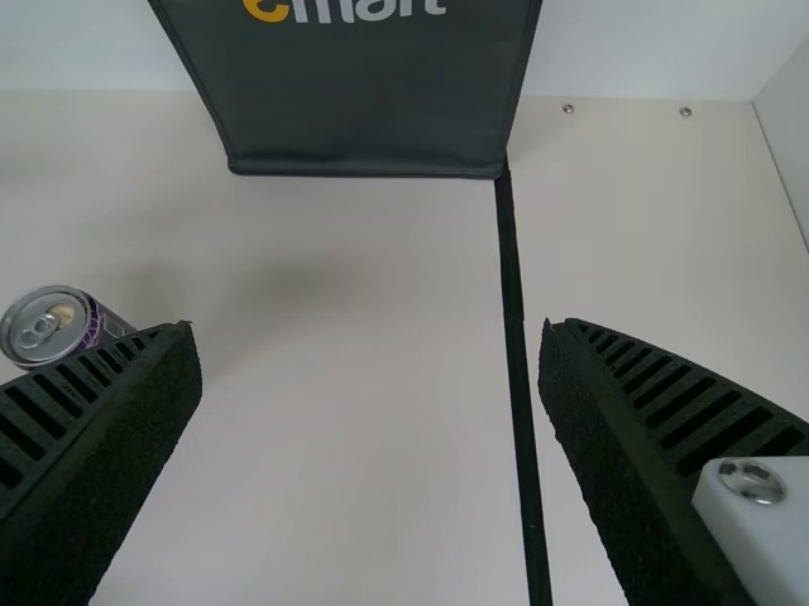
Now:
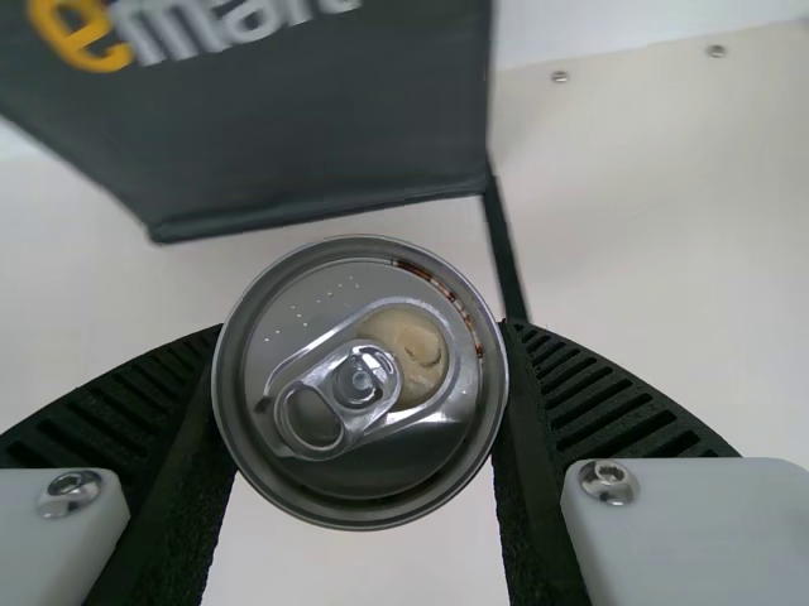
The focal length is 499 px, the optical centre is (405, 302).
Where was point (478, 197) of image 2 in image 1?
[491, 182]
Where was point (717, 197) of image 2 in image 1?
[672, 214]
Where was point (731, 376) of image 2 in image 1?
[663, 340]
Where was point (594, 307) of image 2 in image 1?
[569, 275]
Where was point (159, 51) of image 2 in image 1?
[305, 15]
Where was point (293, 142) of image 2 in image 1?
[368, 106]
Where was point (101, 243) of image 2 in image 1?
[185, 165]
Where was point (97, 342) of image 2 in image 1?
[171, 238]
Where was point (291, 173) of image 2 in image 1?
[357, 133]
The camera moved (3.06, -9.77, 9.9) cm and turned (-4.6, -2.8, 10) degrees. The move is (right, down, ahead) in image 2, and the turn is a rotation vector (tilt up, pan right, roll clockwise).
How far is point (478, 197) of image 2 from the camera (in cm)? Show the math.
Same point in image 1: (491, 182)
Lens distortion: small
Without the rotation = (491, 182) rotated by (4.6, 2.8, -10) degrees = (492, 122)
Disparity in y = 122 - 197 = -75 px
Pixels from centre = 122 - 302 = -180 px
Depth = (focal length * move down - pixels from centre * move ahead) / disparity = (499 * (-9.77) - (-180) * 9.9) / (-75) = (-4875.23 - (-1782)) / (-75) = -3093.23 / (-75) = 41.2 cm
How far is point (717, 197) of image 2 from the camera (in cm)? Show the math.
Same point in image 1: (672, 214)
Lens distortion: small
Without the rotation = (672, 214) rotated by (4.6, 2.8, -10) degrees = (686, 119)
Disparity in y = 119 - 197 = -78 px
Pixels from centre = 119 - 302 = -183 px
Depth = (focal length * move down - pixels from centre * move ahead) / disparity = (499 * (-9.77) - (-183) * 9.9) / (-78) = (-4875.23 - (-1811.7)) / (-78) = -3063.53 / (-78) = 39.3 cm
